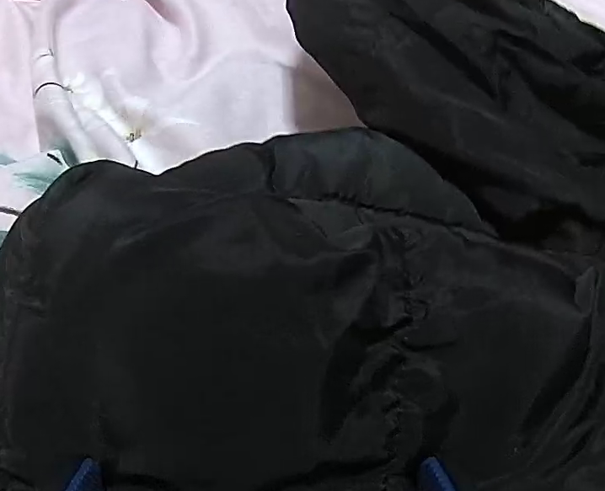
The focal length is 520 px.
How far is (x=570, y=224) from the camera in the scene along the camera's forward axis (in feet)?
0.561

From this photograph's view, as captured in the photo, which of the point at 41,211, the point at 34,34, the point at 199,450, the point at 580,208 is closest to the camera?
the point at 199,450

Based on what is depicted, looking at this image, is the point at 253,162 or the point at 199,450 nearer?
the point at 199,450

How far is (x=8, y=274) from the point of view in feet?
0.381

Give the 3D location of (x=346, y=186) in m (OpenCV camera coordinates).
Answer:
(0.015, -0.020, 0.172)

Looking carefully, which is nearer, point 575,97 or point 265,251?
point 265,251

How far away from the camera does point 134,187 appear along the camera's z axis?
13.4 cm

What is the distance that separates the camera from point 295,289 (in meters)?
0.112

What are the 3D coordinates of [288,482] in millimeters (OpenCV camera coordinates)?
(-2, 48, 97)

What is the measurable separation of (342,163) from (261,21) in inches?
7.82

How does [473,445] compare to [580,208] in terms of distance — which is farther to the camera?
[580,208]

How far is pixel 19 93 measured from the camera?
0.888 feet

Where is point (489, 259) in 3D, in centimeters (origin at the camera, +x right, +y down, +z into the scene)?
(4.9, 0.3, 13.0)

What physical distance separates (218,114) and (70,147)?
7.5 centimetres

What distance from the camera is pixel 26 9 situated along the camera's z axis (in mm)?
340

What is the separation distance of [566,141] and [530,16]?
0.208 feet

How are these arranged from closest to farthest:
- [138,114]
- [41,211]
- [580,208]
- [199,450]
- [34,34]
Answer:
[199,450], [41,211], [580,208], [138,114], [34,34]

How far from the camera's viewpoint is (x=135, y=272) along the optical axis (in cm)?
11.0

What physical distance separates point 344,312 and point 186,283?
35 mm

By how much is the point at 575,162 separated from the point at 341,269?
11.9cm

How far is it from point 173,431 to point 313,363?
0.106 feet

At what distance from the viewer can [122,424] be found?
0.099m

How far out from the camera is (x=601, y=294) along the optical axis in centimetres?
12.5
